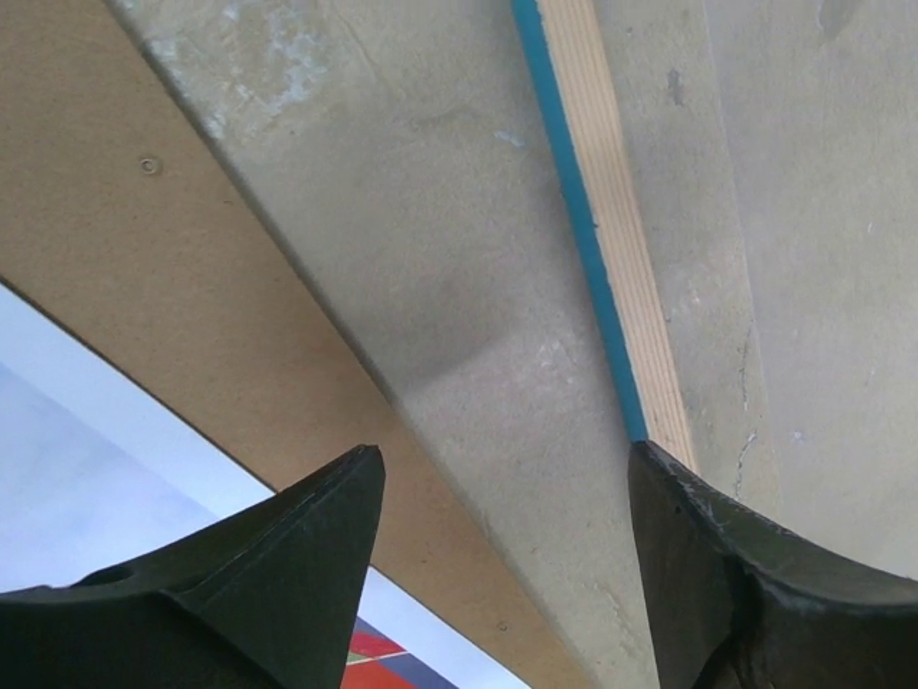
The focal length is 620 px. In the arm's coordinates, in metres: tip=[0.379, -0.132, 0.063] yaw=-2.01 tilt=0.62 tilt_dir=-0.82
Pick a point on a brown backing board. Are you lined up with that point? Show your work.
Brown backing board: at (138, 251)
Spot straight below the gripper: (473, 391)
Error right in the picture ≈ -0.085 m
Error up in the picture ≈ 0.045 m
Picture right, in the arm's axes = (cos(yaw), sin(yaw)) = (cos(-2.01), sin(-2.01)) = (-0.425, -0.905)
Picture up, in the arm's axes = (-sin(yaw), cos(yaw)) = (0.905, -0.425)
Move = error right × picture right + error up × picture up = -0.085 × (-0.425, -0.905) + 0.045 × (0.905, -0.425) = (0.077, 0.058) m
Goal = tip + move = (0.379, -0.132) + (0.077, 0.058) = (0.456, -0.074) m
Distance to move = √(0.077² + 0.058²) = 0.096 m
Lined up (within 0.02 m)? 0.096 ≥ 0.02, so no
